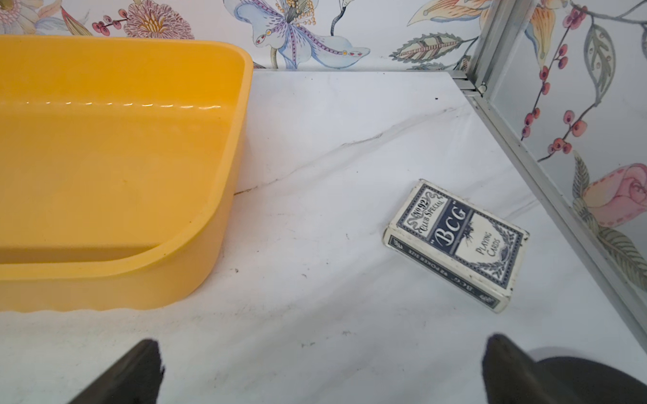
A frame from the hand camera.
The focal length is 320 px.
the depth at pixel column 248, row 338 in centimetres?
20.7
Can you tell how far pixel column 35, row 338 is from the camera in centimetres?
19.8
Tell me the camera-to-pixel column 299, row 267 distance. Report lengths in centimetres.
24.1
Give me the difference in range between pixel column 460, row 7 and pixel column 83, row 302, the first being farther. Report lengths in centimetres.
25.1
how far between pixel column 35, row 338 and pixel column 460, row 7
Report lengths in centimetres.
54.6
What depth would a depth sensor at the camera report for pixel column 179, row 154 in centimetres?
29.8
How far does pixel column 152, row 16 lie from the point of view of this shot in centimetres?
40.6
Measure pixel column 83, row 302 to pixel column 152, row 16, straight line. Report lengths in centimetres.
37.0
